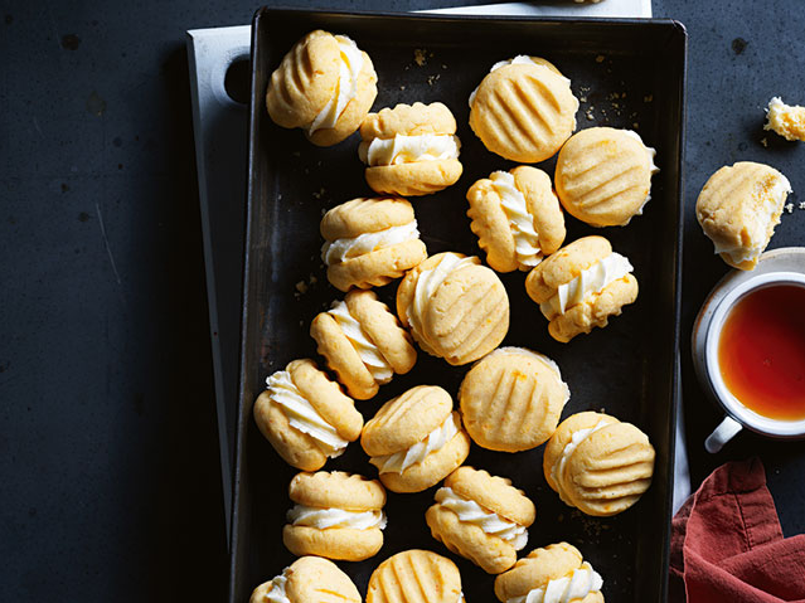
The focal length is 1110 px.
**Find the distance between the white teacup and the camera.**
57.0 cm

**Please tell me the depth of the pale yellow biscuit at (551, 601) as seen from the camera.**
53.1 cm

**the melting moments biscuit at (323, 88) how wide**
5.1 cm

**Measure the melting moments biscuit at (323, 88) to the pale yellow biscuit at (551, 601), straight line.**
26.8 cm

